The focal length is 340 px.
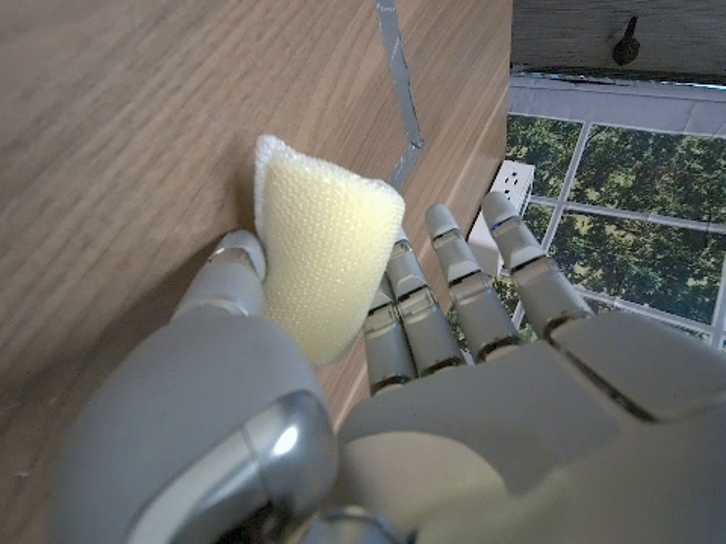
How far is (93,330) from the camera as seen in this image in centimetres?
11.4

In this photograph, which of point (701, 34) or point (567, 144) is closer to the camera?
point (567, 144)

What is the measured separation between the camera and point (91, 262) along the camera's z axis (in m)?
0.11

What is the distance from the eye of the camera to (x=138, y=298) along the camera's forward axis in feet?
0.40

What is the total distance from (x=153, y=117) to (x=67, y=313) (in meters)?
0.06

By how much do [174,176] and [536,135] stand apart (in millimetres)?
563

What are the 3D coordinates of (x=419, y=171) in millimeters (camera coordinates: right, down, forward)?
(47, -74, 271)

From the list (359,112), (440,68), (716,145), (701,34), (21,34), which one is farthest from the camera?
(701,34)

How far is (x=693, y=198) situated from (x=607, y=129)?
0.15 meters

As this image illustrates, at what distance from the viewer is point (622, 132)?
0.48 m

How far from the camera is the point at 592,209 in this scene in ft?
1.52

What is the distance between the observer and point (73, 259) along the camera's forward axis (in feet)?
0.34

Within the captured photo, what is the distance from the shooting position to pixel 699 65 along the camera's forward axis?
118.5 centimetres

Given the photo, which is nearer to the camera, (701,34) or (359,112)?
(359,112)

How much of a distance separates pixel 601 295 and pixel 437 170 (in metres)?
0.28

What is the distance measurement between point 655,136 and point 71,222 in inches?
25.09

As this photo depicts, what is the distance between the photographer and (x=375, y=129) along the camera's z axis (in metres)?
0.21

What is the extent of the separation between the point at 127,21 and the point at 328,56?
84mm

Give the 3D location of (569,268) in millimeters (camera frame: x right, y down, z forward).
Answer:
(281, -4, 438)

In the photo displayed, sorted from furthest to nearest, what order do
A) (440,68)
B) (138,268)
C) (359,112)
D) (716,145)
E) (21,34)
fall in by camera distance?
(716,145) > (440,68) > (359,112) > (138,268) > (21,34)

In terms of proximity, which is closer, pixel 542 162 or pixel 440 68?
pixel 440 68

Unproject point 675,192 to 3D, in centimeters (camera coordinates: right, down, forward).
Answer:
(41.8, -9.7, 42.3)

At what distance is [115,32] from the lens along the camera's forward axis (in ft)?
0.33
